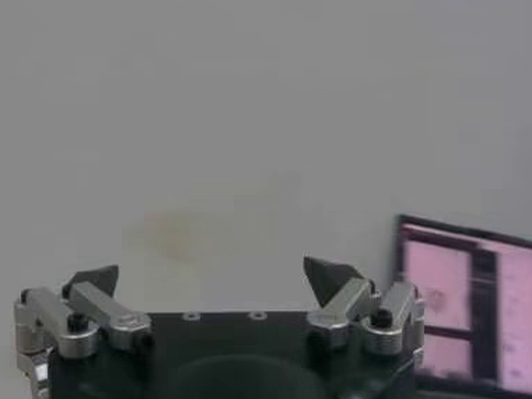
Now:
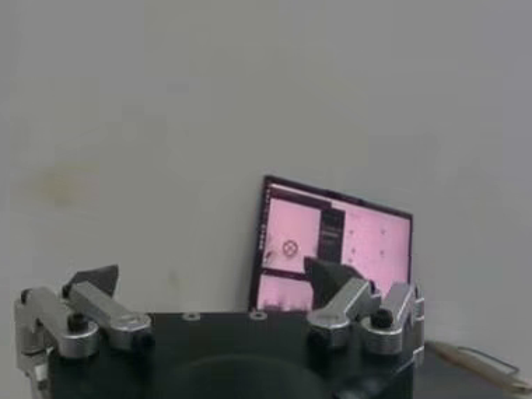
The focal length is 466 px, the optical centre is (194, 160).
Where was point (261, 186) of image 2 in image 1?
[394, 228]
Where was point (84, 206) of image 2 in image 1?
[202, 258]
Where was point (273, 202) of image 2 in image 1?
[411, 245]
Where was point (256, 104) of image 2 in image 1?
[382, 135]
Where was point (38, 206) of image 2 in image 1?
[155, 260]
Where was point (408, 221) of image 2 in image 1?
out of view
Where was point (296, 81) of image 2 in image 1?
[425, 107]
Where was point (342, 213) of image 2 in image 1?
[494, 255]
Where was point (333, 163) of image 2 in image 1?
[478, 196]
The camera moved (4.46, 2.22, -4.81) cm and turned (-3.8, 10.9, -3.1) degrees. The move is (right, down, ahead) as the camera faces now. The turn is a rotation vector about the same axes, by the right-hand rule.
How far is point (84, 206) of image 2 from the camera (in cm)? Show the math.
In image 1: (202, 258)
Lens distortion: small
With the camera's turn undone = (202, 258) rotated by (3.8, -10.9, 3.1) degrees = (108, 225)
Parallax in x = 108 − 84 = 24 px
Pixels from centre = 108 − 194 = -86 px
Depth = (focal length × move right − pixels from centre × move ahead) ÷ parallax = (466 × 4.46 − (-86) × (-4.81)) ÷ 24 = (2078.36 − 413.66) ÷ 24 = 1664.7 ÷ 24 = 69.4 cm
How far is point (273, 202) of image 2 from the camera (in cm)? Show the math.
In image 1: (411, 245)
Lens distortion: small
With the camera's turn undone = (411, 245) rotated by (3.8, -10.9, 3.1) degrees = (306, 217)
Parallax in x = 306 − 273 = 33 px
Pixels from centre = 306 − 194 = 112 px
Depth = (focal length × move right − pixels from centre × move ahead) ÷ parallax = (466 × 4.46 − 112 × (-4.81)) ÷ 33 = (2078.36 − (-538.72)) ÷ 33 = 2617.08 ÷ 33 = 79.3 cm
